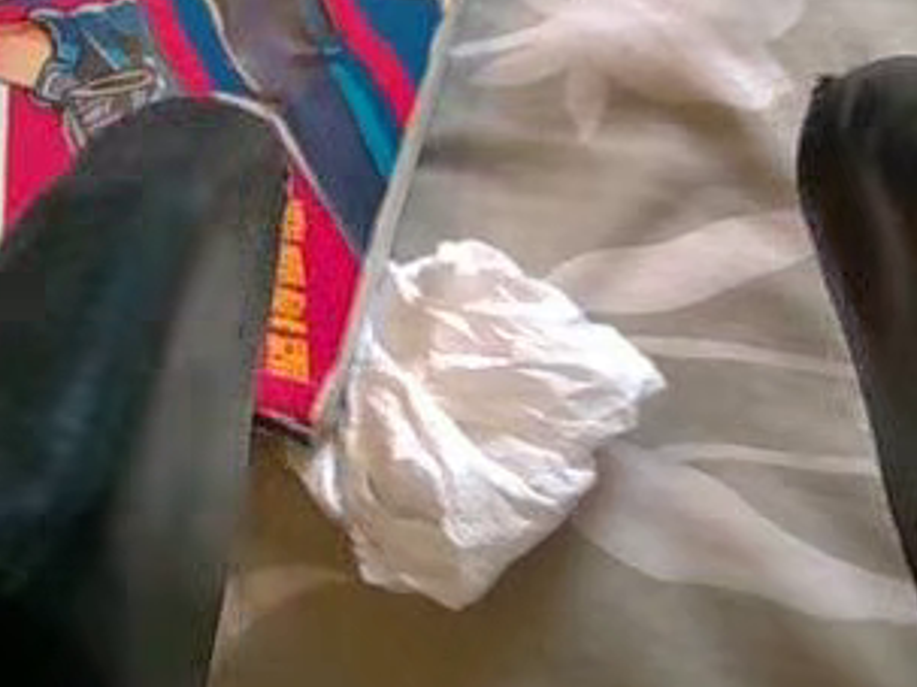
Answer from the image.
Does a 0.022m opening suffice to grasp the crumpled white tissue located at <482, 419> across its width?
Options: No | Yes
No
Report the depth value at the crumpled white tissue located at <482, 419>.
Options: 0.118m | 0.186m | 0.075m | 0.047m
0.186m
